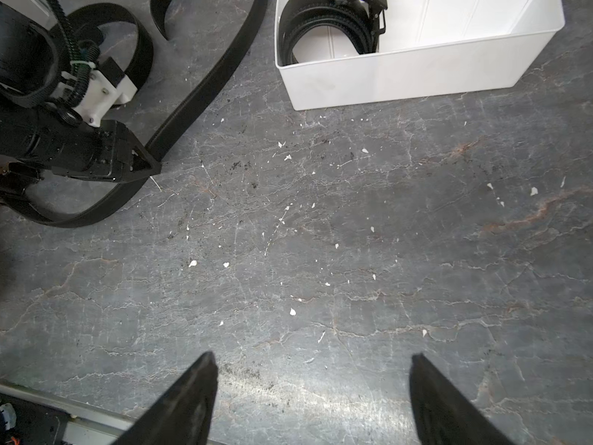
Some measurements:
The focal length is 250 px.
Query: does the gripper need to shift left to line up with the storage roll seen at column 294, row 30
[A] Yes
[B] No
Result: A
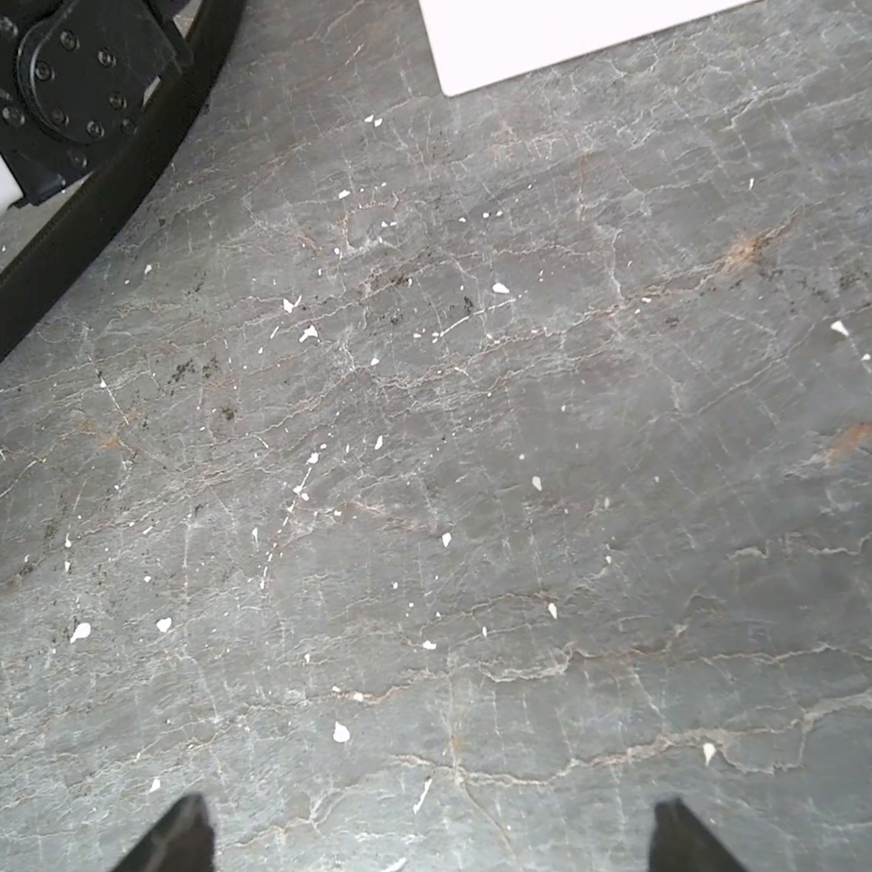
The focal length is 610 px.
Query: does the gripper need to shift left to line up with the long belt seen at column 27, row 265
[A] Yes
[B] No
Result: A
